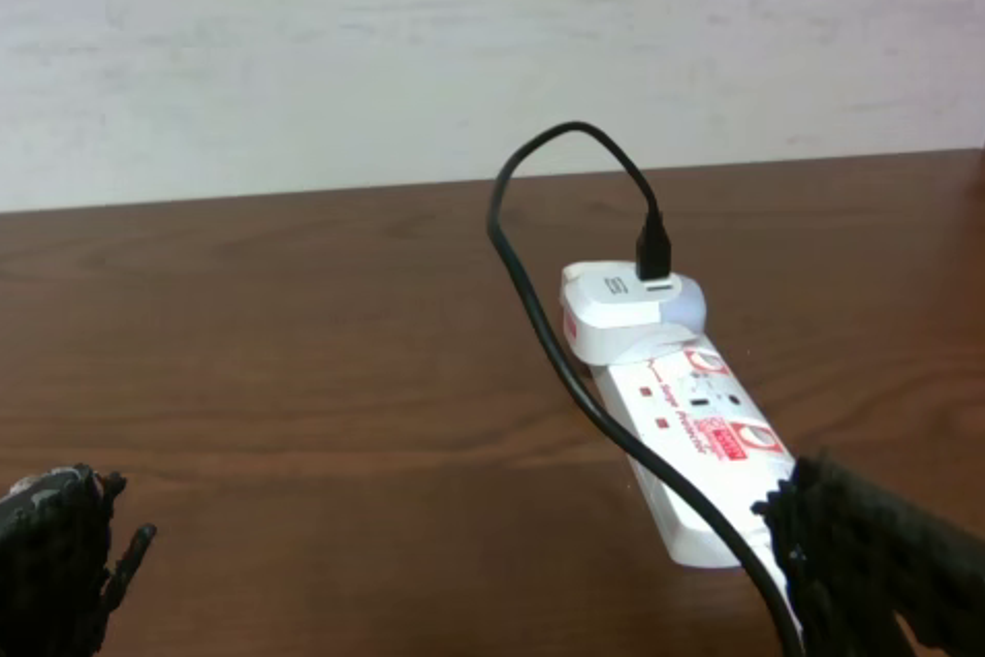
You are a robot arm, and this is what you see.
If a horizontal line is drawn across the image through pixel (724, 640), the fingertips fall above it.
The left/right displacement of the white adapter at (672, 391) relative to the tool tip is 11.3 centimetres to the right.
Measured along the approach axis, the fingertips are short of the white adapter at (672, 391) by 19.4 centimetres.
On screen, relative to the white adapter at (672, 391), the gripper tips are lower.
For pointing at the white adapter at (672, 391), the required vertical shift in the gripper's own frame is down.
